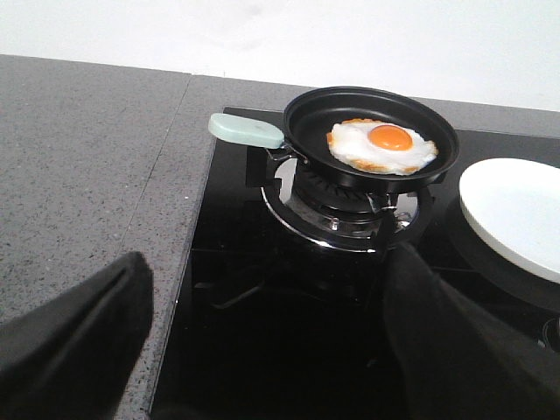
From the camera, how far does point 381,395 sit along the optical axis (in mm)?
293

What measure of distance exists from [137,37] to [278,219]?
392mm

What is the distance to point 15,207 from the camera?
40.3 centimetres

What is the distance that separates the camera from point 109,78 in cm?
62.7

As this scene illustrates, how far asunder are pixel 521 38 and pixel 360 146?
1.325 feet

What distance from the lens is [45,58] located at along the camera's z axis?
65.3 centimetres

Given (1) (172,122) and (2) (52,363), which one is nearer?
(2) (52,363)

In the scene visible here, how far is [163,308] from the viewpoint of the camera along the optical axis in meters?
0.33

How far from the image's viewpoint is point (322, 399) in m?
0.29

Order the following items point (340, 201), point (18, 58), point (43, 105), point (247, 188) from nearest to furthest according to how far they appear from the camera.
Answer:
point (340, 201) → point (247, 188) → point (43, 105) → point (18, 58)

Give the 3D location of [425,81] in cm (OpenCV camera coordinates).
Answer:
(22.8, -17.1, 67.8)

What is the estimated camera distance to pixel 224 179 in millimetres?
464

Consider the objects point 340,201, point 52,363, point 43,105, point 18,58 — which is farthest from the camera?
point 18,58

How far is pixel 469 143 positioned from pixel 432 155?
209 millimetres

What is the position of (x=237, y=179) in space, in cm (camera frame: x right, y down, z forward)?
(-4.7, -1.2, 46.7)

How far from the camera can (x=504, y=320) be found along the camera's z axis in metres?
0.35

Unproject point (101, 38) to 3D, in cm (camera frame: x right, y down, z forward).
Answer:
(-26.1, -22.3, 63.2)

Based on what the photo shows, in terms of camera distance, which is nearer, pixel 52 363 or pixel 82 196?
pixel 52 363

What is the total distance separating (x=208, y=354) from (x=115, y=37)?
509 mm

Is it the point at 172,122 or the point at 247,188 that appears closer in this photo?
the point at 247,188

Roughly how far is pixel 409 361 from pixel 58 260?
1.110 ft

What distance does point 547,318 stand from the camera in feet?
1.18

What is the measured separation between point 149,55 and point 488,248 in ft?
1.74
